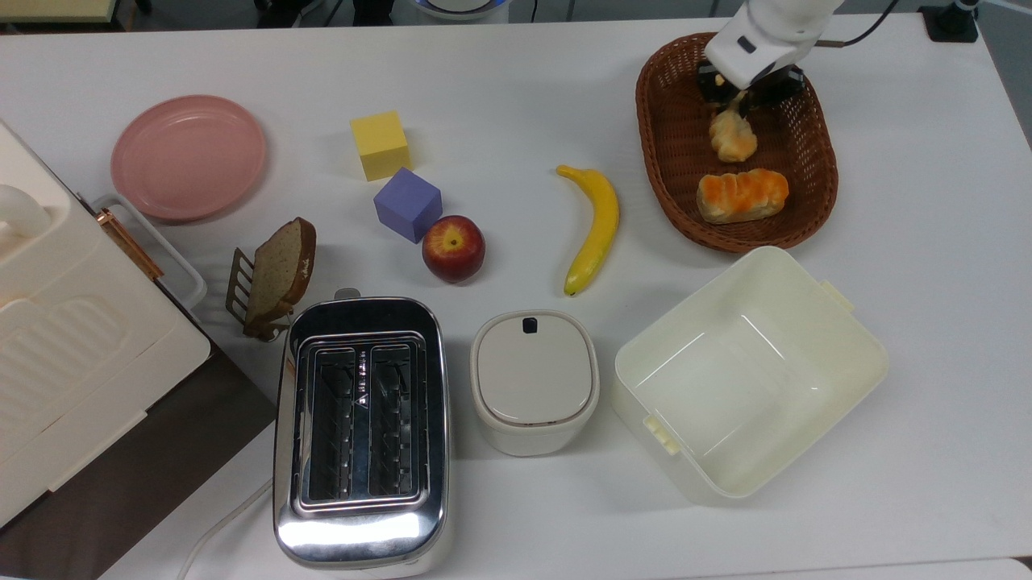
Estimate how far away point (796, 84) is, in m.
0.896
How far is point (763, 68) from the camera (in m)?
0.774
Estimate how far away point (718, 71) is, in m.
0.889
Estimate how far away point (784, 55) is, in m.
0.772
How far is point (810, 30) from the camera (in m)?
0.747
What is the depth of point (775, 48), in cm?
76.8
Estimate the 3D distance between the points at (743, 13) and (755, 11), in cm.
1.9
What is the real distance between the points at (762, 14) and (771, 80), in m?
0.110
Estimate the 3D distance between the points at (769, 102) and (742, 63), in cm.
18.2
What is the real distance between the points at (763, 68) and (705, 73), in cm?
13.2
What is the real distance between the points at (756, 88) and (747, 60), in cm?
13.1
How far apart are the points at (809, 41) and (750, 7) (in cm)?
7.2
